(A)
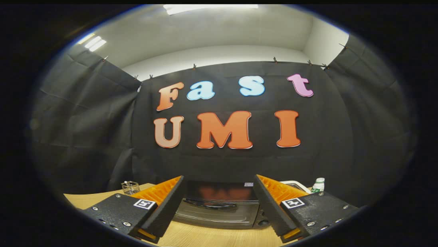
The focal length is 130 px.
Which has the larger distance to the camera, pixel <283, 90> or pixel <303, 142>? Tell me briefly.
pixel <283, 90>
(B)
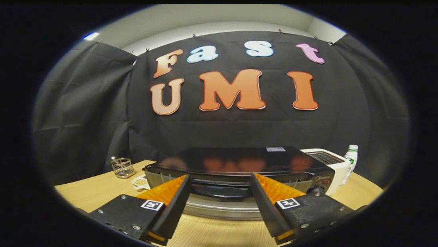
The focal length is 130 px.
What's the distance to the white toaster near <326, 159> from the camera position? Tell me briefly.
32.8 cm or so.
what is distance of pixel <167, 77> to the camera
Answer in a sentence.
It's 80.2 cm away.
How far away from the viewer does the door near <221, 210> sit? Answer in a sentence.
Its depth is about 19.1 cm.
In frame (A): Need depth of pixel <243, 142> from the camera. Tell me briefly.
Roughly 78.9 cm from the viewpoint.
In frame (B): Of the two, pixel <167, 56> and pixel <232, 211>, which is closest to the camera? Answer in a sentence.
Pixel <232, 211> is nearer.
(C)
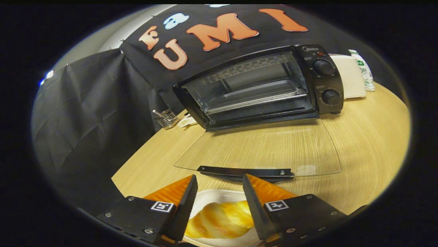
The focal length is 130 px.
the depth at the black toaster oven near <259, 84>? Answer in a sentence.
The camera is 38.8 cm from the black toaster oven near <259, 84>.
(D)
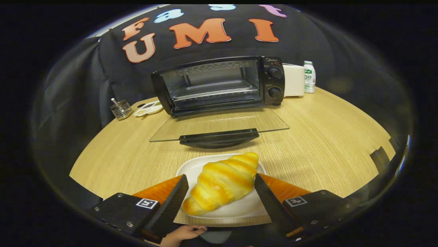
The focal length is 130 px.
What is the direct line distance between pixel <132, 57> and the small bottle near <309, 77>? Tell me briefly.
Around 108.2 cm, point to point.
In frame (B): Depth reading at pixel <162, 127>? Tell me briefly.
Somewhere near 81.7 cm.
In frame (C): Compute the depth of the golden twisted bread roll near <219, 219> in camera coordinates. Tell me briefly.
Looks like 10.3 cm.
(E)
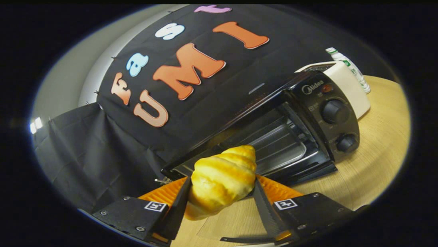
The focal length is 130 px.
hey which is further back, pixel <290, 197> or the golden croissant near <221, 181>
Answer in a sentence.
The golden croissant near <221, 181> is the more distant one.
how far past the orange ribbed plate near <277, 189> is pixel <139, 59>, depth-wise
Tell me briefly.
By about 56.8 cm.
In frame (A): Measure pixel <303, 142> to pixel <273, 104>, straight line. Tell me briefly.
Close to 35.2 cm.
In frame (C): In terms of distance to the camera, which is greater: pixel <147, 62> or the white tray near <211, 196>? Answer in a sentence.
That's pixel <147, 62>.
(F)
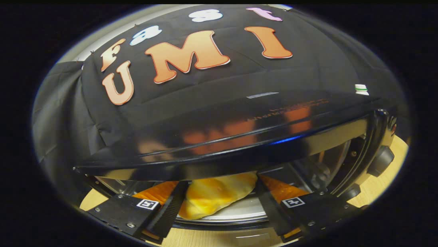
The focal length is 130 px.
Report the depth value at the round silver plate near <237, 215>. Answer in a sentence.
The depth is 10.6 cm.
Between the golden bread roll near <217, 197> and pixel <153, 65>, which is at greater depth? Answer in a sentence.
My answer is pixel <153, 65>.
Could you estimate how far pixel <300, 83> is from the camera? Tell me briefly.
Around 52.6 cm.
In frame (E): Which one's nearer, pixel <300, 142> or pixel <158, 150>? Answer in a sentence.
It looks like pixel <300, 142> is nearer.
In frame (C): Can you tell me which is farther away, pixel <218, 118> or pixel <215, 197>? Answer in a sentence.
It's pixel <218, 118>.
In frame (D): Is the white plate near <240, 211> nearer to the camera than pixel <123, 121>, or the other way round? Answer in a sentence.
It looks like the white plate near <240, 211> is nearer.
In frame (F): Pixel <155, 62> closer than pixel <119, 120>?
Yes.
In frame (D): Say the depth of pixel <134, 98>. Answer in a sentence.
It's roughly 89.9 cm from the lens.
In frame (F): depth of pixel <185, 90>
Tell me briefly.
Approximately 56.9 cm.
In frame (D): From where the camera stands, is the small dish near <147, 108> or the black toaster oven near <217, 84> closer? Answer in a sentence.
The black toaster oven is in front.
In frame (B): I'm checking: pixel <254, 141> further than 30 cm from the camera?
Yes.
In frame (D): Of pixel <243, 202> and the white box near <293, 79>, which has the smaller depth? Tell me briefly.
Going with pixel <243, 202>.
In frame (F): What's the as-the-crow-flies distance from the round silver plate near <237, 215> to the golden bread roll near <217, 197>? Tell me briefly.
~3.5 cm
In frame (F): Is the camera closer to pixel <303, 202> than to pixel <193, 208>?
Yes.
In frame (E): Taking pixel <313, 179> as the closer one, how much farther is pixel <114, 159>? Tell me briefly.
About 53.6 cm.
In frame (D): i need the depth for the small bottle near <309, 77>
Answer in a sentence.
It's roughly 45.1 cm from the lens.
